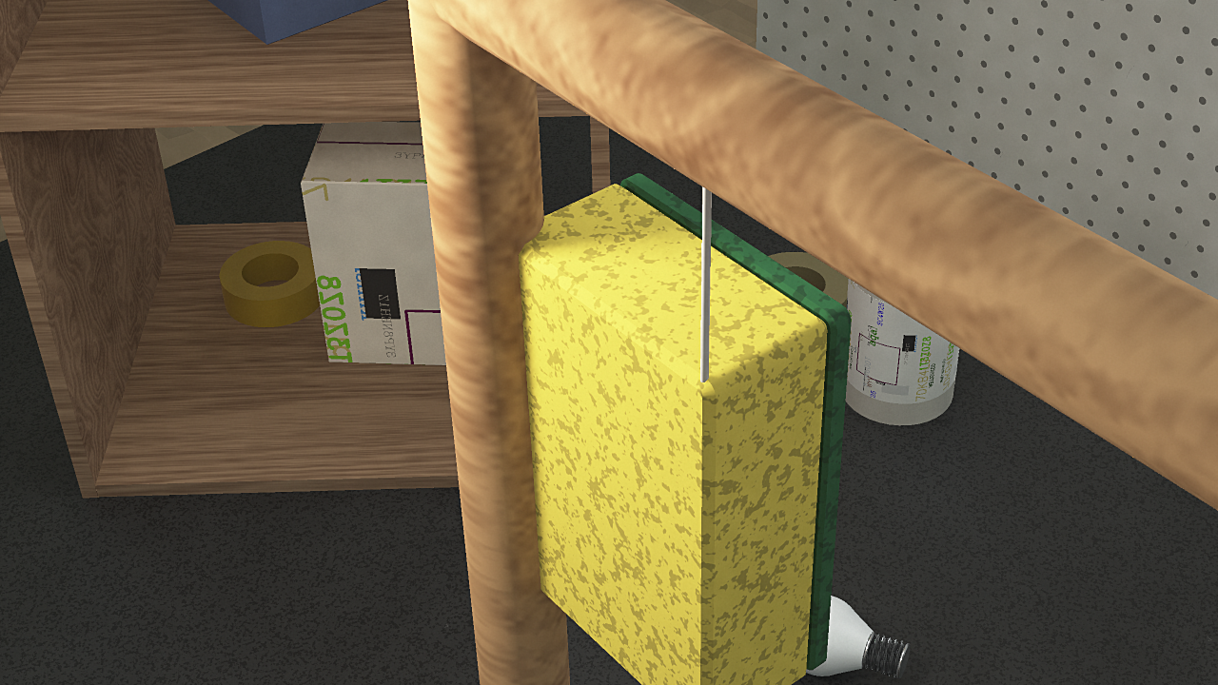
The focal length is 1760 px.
Q: Compute the depth of the point at (1176, 436) in camera coordinates.
A: 0.239m
Q: By what amount is the box seen at (374, 244) deeper than the sponge seen at (676, 459)?
A: 0.533m
Q: The point at (767, 230) is it farther from camera than the point at (1125, 514)? Write 1 for yes and 0 for no.
A: 1
Q: Tell me the distance from the camera to the point at (1129, 678).
A: 0.784m
Q: Could you estimate how far the point at (151, 244) is from the camera?
A: 1.008m
